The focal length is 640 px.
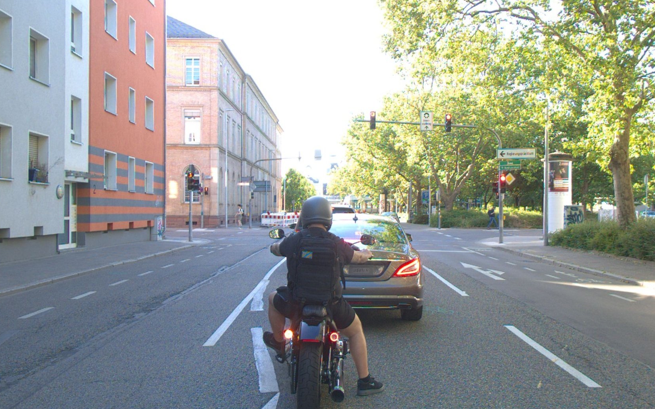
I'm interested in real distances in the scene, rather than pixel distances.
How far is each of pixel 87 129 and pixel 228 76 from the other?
108 ft

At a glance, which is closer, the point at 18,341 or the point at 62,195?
the point at 18,341

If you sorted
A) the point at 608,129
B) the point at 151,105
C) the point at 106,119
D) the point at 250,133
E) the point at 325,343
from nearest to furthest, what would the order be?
the point at 325,343 < the point at 608,129 < the point at 106,119 < the point at 151,105 < the point at 250,133

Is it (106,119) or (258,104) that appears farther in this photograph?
(258,104)

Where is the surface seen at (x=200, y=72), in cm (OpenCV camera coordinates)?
(-964, -955, 4863)

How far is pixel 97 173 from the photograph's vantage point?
74.4 ft

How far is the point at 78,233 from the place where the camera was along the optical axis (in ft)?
72.8

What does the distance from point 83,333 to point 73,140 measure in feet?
48.2

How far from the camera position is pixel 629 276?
14975 mm

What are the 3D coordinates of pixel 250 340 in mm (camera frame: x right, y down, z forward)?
(-906, 1532, 7558)

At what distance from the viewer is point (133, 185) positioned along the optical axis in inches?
1062

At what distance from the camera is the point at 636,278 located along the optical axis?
14.5 m

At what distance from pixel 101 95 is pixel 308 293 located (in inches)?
808

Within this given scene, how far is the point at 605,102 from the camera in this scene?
67.7 feet

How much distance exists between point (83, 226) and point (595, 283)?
1655 centimetres

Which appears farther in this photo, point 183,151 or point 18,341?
point 183,151

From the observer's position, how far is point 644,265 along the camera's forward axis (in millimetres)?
16899

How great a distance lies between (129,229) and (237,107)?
33.2 metres

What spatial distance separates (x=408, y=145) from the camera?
60.8 meters

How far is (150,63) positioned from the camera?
97.7ft

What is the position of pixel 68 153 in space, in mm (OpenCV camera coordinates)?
(-8178, -1537, 20436)

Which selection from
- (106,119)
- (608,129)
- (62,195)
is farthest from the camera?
(106,119)

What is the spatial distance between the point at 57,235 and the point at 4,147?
3765mm
